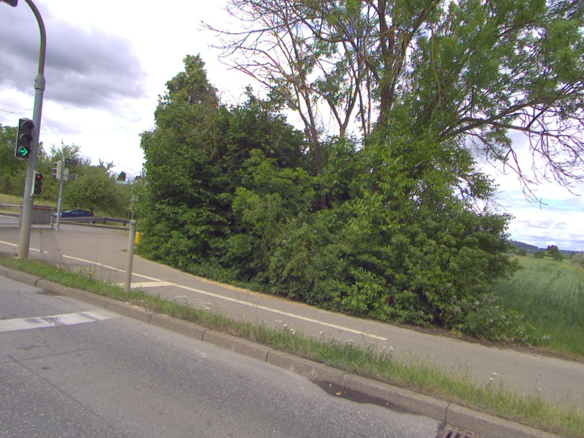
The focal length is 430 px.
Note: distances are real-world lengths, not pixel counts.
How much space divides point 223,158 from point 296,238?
611cm

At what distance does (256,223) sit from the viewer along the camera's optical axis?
1039cm

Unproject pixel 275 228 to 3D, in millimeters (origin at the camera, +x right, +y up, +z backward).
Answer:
(-445, -248, -11644)

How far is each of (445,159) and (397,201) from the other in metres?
2.30

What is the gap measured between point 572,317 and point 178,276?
11727 mm

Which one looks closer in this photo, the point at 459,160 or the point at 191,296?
the point at 191,296

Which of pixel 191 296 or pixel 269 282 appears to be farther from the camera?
pixel 269 282

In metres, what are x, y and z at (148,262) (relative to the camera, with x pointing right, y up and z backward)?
(-4.67, -1.38, -13.87)

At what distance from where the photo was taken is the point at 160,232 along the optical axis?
544 inches

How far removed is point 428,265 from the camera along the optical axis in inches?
397

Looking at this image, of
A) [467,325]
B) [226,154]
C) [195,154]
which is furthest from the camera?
[226,154]

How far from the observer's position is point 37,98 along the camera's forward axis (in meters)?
9.67

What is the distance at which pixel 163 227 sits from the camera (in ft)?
45.1

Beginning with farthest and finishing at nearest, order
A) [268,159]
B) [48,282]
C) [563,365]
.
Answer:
[268,159] > [563,365] > [48,282]

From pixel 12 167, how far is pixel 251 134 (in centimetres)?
5803

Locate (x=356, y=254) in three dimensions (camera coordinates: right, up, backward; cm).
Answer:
(162, -84, -1068)

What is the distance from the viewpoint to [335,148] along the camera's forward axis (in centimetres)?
1415

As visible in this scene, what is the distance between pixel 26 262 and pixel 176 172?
5534mm

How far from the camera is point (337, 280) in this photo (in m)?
10.6

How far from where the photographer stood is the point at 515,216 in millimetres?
10256

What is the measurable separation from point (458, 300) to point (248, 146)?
25.2ft

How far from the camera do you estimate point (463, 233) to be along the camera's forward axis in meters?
10.0

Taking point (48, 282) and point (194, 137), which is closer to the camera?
point (48, 282)
